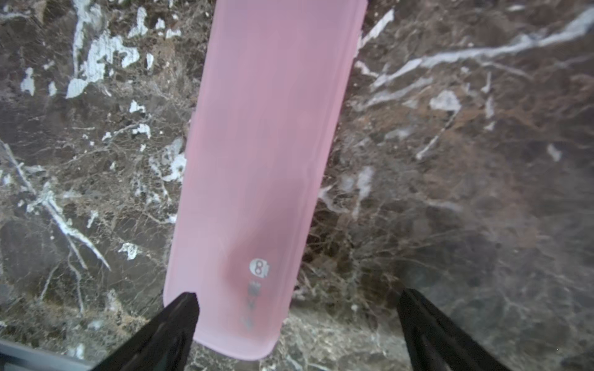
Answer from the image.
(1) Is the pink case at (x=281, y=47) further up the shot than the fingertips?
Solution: yes
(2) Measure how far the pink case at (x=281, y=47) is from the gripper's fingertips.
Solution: approx. 124 mm
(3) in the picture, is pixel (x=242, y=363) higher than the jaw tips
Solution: no
